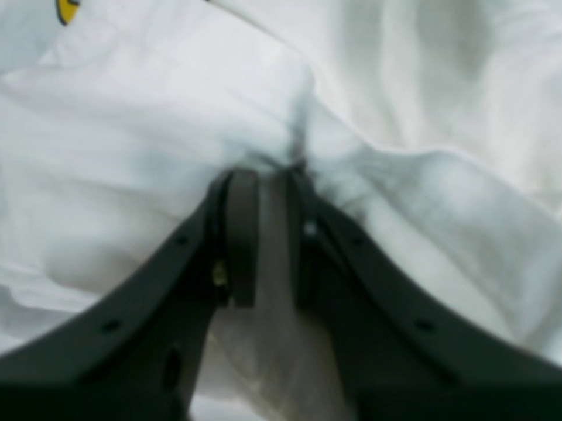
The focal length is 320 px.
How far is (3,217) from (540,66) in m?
0.22

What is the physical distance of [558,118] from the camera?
121mm

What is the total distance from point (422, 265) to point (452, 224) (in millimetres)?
17

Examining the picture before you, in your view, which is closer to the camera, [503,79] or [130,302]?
[130,302]

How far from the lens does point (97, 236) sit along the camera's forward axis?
0.435ft

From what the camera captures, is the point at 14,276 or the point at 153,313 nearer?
the point at 153,313

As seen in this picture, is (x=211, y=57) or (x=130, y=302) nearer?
(x=130, y=302)

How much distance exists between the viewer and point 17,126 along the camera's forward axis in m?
0.13

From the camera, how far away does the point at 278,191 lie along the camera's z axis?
0.392 ft

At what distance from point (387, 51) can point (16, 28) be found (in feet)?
0.50

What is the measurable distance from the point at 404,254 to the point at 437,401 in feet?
0.24

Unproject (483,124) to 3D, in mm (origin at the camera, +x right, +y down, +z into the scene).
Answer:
(73, -31, 118)

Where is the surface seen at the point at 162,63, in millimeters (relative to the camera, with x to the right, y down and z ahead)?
(-44, -55, 118)

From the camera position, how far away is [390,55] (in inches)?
4.94

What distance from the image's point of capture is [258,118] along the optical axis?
0.12 m

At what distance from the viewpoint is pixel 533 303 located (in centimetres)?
10.4

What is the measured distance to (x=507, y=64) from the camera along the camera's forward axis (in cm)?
12.0

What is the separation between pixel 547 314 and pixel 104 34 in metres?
0.18

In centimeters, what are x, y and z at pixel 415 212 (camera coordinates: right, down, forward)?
(4.6, 0.1, 11.1)

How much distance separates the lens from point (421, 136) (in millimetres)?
116
